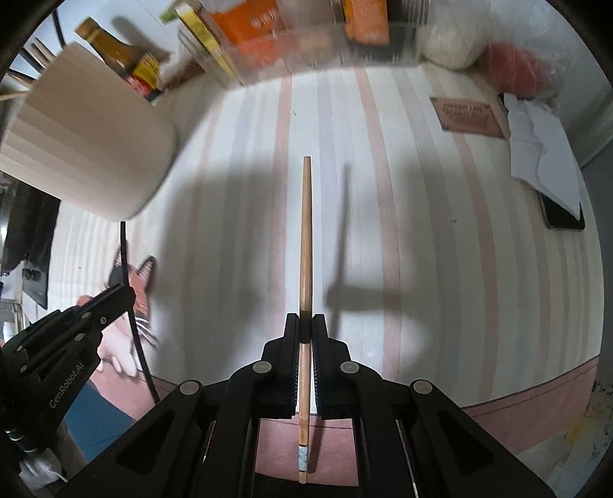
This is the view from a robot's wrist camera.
please estimate depth for point (182, 223)
A) 16.9 cm B) 10.1 cm C) 28.4 cm
C

Find the real distance, not the image one, between point (480, 196) and point (198, 100).
A) 30.4 cm B) 44.8 cm C) 66.0 cm D) 20.6 cm
B

So how far away from us is point (371, 123) in this picture?
A) 23.7 cm B) 7.9 cm C) 41.1 cm D) 13.7 cm
A

Let me know the depth of point (198, 100).
A) 47.6 cm B) 73.2 cm C) 112.6 cm D) 31.0 cm
D

